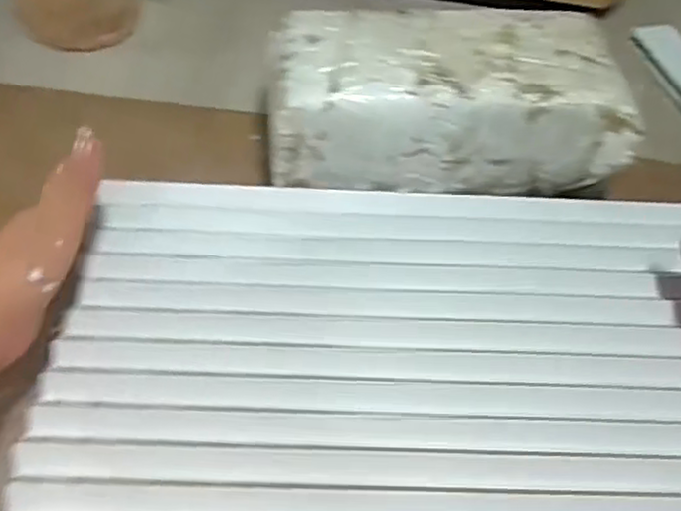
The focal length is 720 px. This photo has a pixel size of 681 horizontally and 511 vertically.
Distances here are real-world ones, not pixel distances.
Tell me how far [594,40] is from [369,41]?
16.4cm

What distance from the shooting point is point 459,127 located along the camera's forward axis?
46.2 centimetres

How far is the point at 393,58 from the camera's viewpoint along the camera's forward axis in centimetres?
46.3

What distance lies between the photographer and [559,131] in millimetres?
479

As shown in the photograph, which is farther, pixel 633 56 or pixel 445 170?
pixel 633 56

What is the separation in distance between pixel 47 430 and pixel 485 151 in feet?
1.032

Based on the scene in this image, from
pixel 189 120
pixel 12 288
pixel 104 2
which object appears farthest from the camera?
pixel 104 2

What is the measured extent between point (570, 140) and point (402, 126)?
0.121 meters

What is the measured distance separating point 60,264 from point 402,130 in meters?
0.219

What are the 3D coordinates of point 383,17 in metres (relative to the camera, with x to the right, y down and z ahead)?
(0.029, -0.163, 0.494)

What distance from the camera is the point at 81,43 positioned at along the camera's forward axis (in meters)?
0.636

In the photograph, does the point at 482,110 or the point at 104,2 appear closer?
the point at 482,110

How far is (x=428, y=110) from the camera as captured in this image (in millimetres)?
449

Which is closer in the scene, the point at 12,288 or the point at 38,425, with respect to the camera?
the point at 12,288

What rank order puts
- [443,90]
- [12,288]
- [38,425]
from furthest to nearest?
[443,90] > [38,425] > [12,288]

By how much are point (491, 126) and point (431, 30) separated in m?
0.079

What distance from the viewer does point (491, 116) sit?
462 millimetres

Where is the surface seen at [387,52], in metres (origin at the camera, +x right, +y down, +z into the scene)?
(0.030, -0.132, 0.467)

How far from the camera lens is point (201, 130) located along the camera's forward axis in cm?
55.1

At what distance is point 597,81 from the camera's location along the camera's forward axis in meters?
0.473

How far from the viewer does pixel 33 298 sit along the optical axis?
1.120ft

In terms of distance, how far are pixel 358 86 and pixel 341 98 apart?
13 mm

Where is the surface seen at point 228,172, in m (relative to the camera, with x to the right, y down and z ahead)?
(-0.083, -0.061, 0.532)
